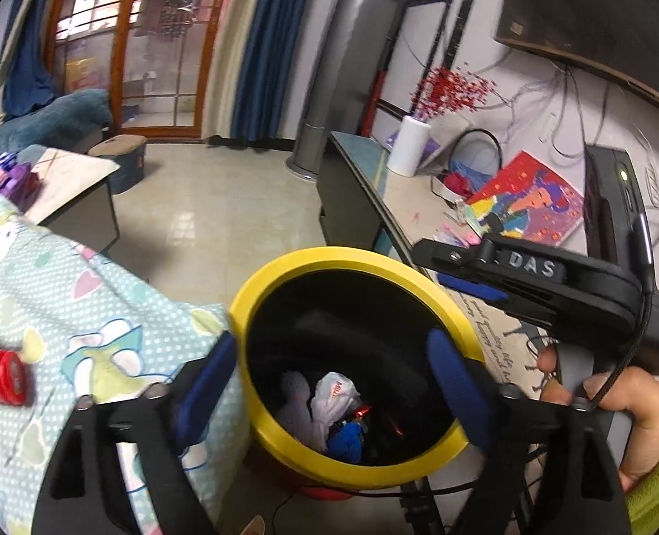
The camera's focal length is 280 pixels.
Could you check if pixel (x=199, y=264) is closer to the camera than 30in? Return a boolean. False
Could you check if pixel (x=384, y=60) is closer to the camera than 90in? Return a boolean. True
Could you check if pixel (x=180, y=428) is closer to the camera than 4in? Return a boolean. True
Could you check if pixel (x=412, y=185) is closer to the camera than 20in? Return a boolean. False
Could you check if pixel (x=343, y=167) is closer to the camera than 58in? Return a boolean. True
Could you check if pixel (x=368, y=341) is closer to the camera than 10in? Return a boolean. False
